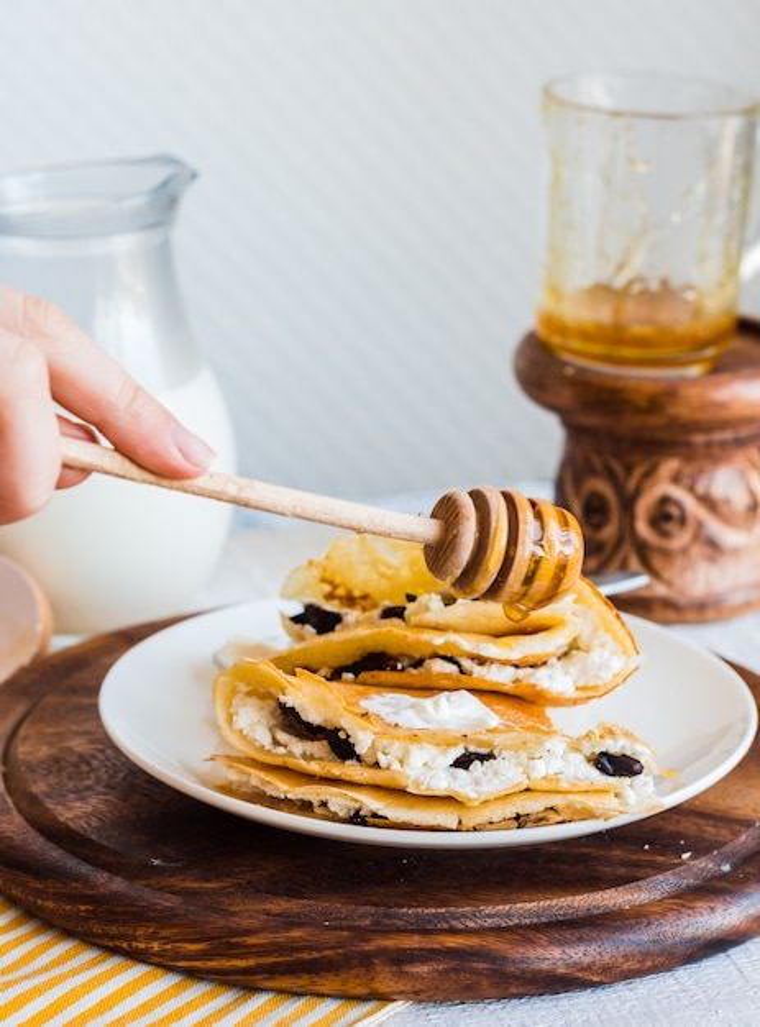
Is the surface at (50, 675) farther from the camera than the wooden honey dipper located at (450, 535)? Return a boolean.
true
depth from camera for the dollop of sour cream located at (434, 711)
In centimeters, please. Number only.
69.2
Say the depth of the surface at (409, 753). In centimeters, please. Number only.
67.7
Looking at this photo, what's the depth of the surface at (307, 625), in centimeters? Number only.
77.0
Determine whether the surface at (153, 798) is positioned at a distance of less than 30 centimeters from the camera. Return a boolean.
false
